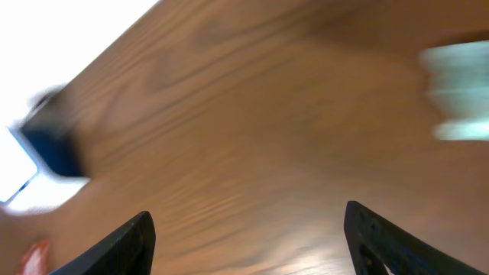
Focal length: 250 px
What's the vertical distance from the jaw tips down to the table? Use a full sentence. The fingertips are 0.161 metres off the table.
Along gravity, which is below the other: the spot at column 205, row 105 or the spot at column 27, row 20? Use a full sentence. The one that's lower is the spot at column 205, row 105.
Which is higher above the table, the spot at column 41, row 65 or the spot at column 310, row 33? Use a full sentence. Of the spot at column 41, row 65 and the spot at column 310, row 33, the spot at column 41, row 65 is higher.
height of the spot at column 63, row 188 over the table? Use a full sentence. Measured up from the table, the spot at column 63, row 188 is at 0.023 metres.
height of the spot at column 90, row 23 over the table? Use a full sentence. The spot at column 90, row 23 is 0.038 metres above the table.
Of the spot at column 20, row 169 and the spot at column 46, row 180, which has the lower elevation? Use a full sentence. Of the spot at column 20, row 169 and the spot at column 46, row 180, the spot at column 46, row 180 is lower.
